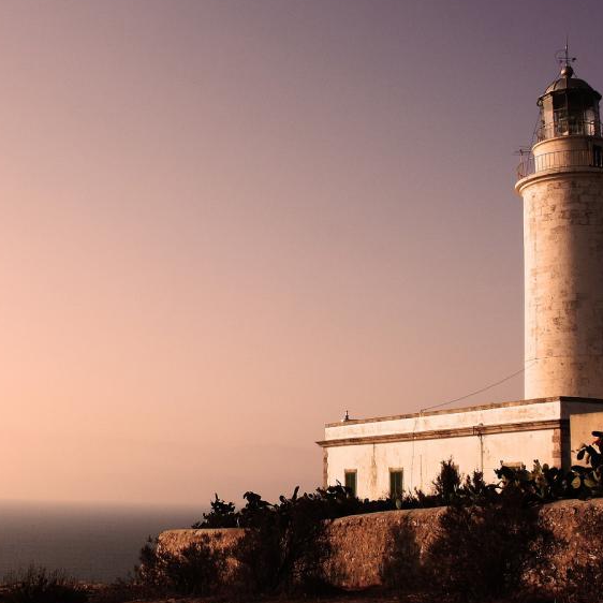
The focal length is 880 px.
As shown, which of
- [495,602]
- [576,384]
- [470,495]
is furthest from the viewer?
[576,384]

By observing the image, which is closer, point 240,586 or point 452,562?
point 452,562

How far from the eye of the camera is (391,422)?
28.2 m

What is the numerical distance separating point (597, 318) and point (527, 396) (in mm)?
3211

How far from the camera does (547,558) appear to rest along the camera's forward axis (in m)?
10.6

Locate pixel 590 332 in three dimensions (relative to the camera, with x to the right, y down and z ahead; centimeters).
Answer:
(873, 92, 2656)

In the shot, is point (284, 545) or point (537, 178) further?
point (537, 178)

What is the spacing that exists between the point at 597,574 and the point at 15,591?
314 inches

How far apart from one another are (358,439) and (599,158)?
39.6 ft

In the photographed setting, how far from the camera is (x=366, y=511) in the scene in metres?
15.1

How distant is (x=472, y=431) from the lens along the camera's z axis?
981 inches

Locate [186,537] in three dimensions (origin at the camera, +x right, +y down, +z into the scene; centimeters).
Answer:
(-218, 445, 1665)

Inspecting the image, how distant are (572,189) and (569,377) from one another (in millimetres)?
6022

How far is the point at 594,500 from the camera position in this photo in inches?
415

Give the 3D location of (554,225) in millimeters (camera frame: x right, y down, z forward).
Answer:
(7989, -2391, 27851)

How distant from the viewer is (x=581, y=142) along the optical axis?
93.7 ft

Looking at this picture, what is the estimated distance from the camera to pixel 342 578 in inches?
531

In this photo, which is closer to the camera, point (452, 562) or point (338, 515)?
point (452, 562)

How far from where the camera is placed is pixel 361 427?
29.5m

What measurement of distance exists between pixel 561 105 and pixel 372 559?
21000 millimetres

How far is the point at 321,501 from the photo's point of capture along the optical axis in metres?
14.8

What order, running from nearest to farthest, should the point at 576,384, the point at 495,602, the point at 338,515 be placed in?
the point at 495,602 → the point at 338,515 → the point at 576,384

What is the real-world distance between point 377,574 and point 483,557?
2797 millimetres
